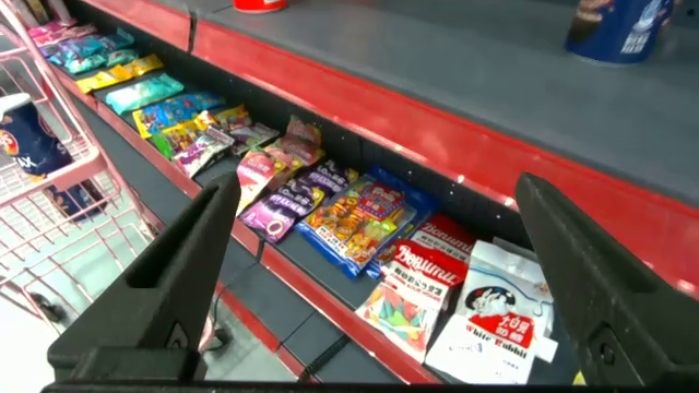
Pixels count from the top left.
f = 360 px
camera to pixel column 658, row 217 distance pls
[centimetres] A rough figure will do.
Roughly 19 cm.
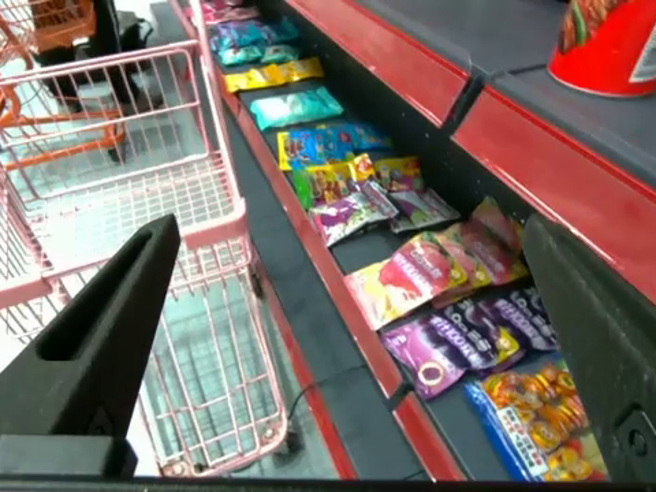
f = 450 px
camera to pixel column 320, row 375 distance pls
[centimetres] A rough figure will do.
Roughly 104 cm.
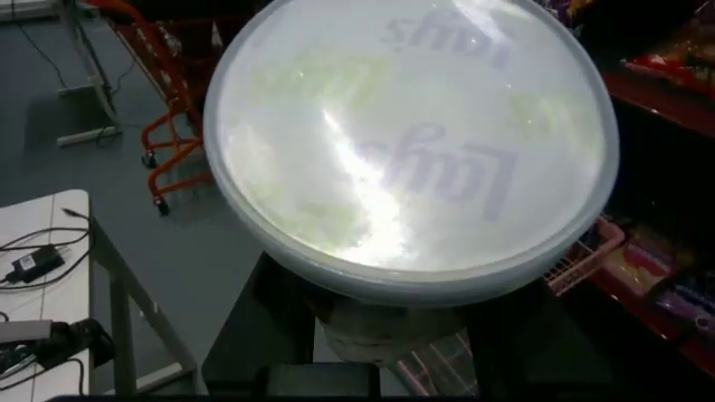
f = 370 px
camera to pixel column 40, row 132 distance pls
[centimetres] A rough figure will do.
Roughly 209 cm.
